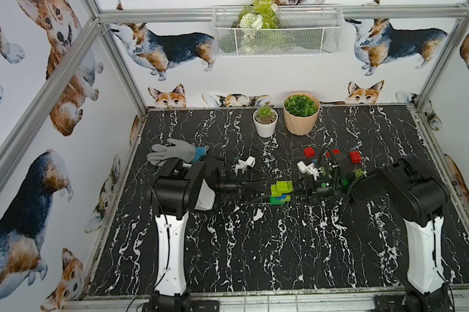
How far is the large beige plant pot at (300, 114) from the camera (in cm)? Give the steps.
Actual size ≈ 13.1 cm
Edges: (282, 114), (318, 114)
Size in pixels = 318 − 282 = 36 px
Focal length ≈ 290 px
Depth = focal length × actual size ÷ size in pixels = 290 × 13.1 ÷ 36 = 105.5 cm
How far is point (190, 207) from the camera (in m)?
0.608
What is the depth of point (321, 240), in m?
0.884
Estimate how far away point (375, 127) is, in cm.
117.1
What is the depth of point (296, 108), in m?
1.071
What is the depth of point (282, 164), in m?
1.061
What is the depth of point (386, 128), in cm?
117.4
